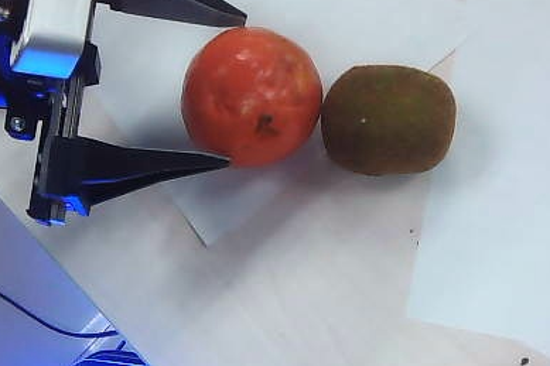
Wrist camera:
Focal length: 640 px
If the arm must stay on the far side of the kiwi from the fruit at column 250, row 95, which side of the kiwi should it be on, left or right? -> right
If the fruit at column 250, row 95 were turned to face the kiwi, would it be facing to the left or right in the photo? -> right
